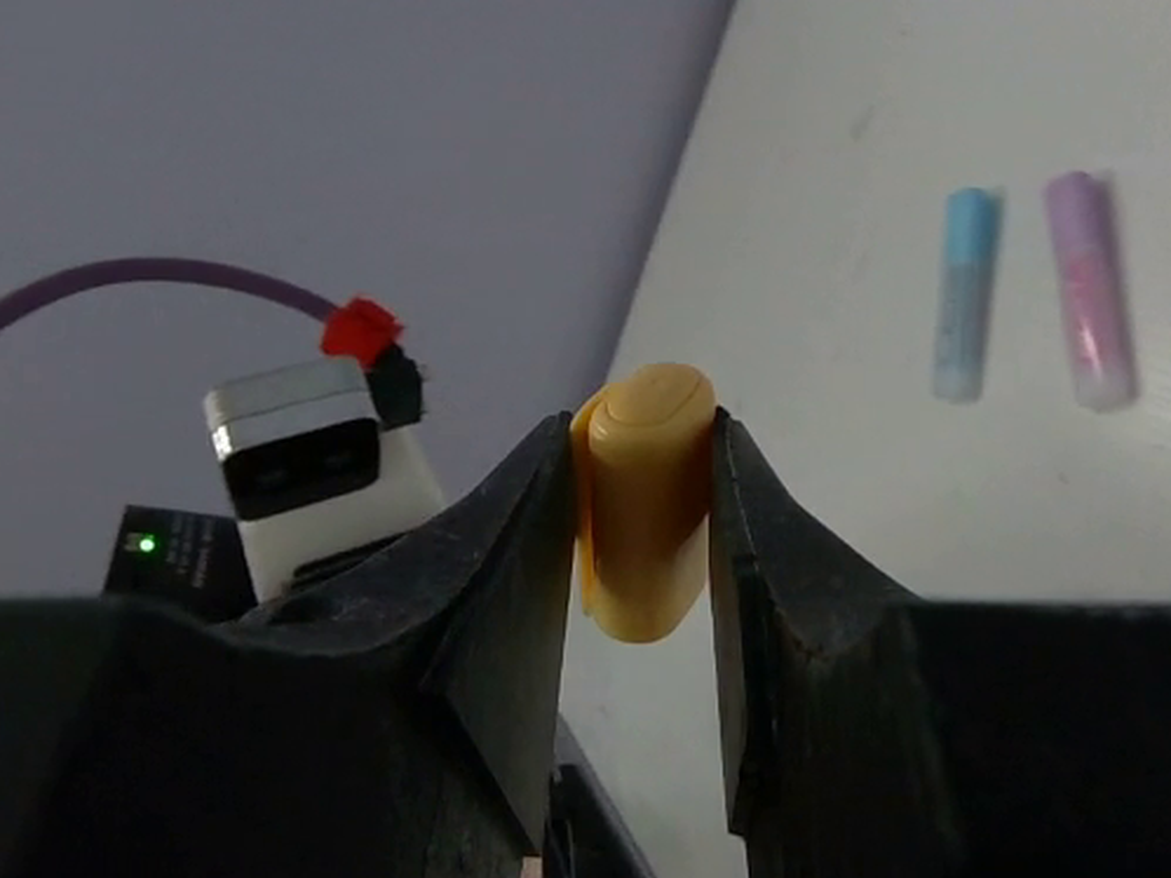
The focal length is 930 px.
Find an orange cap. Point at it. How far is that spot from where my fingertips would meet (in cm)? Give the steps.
Where the fingertips would meet: pixel (642, 436), depth: about 14.9 cm
Orange cap: pixel (648, 496), depth: about 12.9 cm
Forward = object depth - fingertip depth = 12.9 - 14.9 = -2.0 cm
Right of the fingertips: about 0.2 cm
Down from the fingertips: about 0.6 cm
Total distance = sqrt(forward^2 + right^2 + down^2) = sqrt((-2.0)^2 + 0.2^2 + 0.6^2) = 2.1 cm
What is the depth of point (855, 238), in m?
0.61
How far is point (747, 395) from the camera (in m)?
0.67
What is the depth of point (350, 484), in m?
0.27
